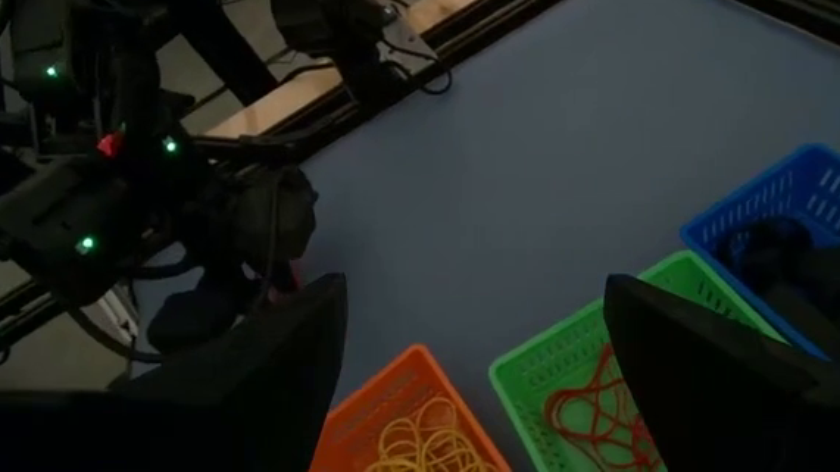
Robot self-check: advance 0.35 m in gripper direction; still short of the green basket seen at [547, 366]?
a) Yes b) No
b) No
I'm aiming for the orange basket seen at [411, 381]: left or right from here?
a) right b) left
b) left
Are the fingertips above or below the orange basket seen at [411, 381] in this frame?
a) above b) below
a) above
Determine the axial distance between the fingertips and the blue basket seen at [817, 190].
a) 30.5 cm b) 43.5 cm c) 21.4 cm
c) 21.4 cm
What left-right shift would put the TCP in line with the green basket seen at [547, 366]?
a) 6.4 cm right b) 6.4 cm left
a) 6.4 cm right
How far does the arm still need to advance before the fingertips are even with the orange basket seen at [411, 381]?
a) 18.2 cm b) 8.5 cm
a) 18.2 cm
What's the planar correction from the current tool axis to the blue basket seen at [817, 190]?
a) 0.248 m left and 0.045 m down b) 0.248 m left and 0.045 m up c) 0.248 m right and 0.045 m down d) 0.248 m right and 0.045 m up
c) 0.248 m right and 0.045 m down
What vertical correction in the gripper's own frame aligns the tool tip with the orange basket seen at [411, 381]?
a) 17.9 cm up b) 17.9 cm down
b) 17.9 cm down
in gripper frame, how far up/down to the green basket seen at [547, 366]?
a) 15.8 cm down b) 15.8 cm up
a) 15.8 cm down
